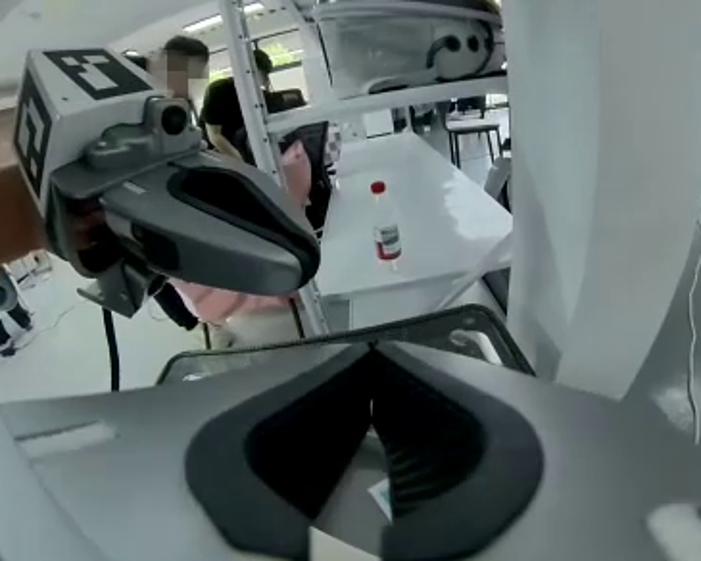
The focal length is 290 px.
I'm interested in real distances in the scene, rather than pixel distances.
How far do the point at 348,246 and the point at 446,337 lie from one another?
0.46 m

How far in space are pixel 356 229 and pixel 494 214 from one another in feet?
1.49

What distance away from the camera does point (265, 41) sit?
4.25 m

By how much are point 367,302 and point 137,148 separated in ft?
2.09

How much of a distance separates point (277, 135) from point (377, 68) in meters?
0.22

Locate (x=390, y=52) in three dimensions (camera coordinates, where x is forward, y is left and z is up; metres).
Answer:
(0.406, -0.066, 0.399)

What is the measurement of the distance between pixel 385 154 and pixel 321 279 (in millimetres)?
1236

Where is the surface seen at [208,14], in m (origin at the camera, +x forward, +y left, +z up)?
(2.851, 2.204, 3.627)

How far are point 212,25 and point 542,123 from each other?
5.21 m

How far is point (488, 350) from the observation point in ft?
1.50

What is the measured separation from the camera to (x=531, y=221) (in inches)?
16.95

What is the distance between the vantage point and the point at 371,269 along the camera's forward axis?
76.1 cm

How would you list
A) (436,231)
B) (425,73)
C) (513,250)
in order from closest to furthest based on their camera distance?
1. (425,73)
2. (513,250)
3. (436,231)

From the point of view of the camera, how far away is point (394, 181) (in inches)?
49.20

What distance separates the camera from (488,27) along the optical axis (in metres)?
0.38

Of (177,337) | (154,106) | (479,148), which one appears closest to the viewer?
(154,106)

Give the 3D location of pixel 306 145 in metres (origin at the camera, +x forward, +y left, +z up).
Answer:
(1.515, 0.265, 0.754)

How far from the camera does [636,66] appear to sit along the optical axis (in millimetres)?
165

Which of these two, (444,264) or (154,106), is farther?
(444,264)

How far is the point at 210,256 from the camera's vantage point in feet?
0.41

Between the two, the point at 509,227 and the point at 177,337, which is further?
the point at 177,337

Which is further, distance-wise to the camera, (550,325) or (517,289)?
(517,289)

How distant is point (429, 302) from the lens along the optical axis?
720mm
